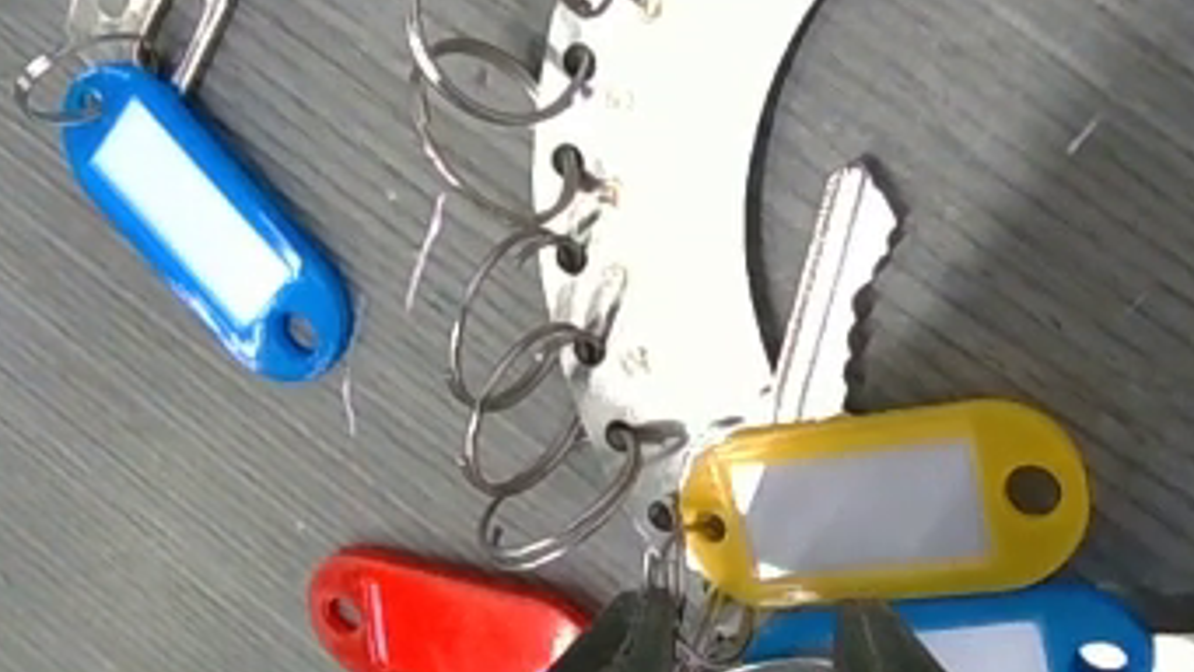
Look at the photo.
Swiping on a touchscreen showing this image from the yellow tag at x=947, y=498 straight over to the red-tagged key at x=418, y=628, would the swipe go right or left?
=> Left
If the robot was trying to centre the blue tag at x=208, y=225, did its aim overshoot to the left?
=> No
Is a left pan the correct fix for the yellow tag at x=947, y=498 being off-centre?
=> No
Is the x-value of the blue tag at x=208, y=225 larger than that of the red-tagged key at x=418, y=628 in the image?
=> No
